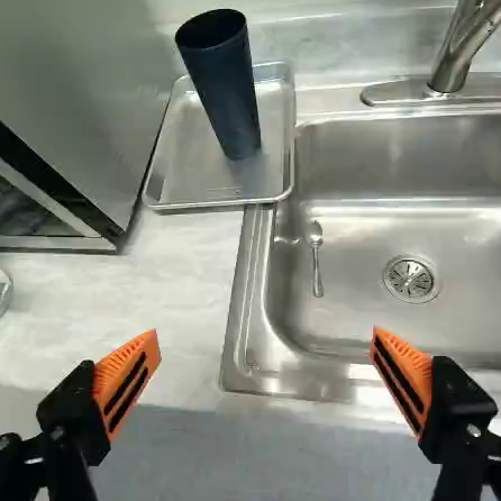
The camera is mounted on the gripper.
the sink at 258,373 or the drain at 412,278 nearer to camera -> the sink
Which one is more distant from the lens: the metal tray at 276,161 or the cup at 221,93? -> the metal tray
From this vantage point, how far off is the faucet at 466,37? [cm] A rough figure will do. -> 34 cm
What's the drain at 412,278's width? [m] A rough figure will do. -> 0.10 m
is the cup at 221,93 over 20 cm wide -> no
